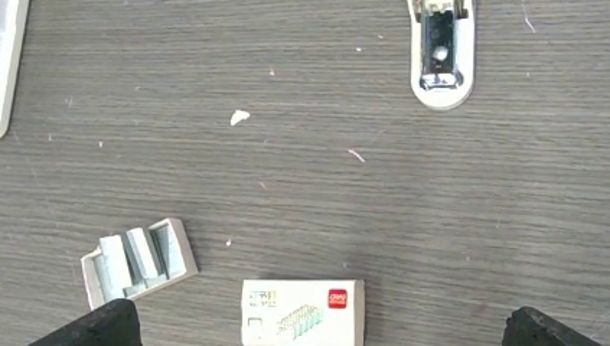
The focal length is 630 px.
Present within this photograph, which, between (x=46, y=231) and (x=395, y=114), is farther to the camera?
(x=46, y=231)

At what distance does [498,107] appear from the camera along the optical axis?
276 millimetres

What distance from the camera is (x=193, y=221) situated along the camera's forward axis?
319 mm

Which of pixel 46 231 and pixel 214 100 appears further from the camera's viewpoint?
pixel 46 231

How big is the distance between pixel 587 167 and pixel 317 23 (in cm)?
14.2

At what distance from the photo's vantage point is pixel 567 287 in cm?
25.3

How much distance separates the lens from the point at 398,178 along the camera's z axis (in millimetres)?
286

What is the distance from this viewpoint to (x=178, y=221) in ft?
1.033

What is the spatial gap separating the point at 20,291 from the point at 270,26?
0.657ft

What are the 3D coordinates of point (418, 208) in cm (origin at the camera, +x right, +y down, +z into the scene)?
(5.2, 1.6, 28.0)

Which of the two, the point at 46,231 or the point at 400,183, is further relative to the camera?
the point at 46,231

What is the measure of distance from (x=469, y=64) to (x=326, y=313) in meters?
0.126

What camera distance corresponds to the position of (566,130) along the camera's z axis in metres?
0.264

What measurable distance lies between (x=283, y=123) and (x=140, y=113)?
0.269 ft

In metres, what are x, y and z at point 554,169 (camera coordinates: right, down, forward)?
(0.107, -0.001, 0.263)

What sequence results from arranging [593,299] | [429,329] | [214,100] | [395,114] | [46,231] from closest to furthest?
[593,299] < [429,329] < [395,114] < [214,100] < [46,231]

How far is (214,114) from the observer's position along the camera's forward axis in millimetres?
324

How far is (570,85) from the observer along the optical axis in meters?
0.267

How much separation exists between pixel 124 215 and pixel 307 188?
0.103 metres

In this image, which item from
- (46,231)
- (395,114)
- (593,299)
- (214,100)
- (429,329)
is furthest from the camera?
(46,231)

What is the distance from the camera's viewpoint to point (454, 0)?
271mm

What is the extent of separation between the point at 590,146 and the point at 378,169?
92mm

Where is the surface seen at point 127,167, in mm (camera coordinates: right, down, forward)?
(-93, -2, 337)
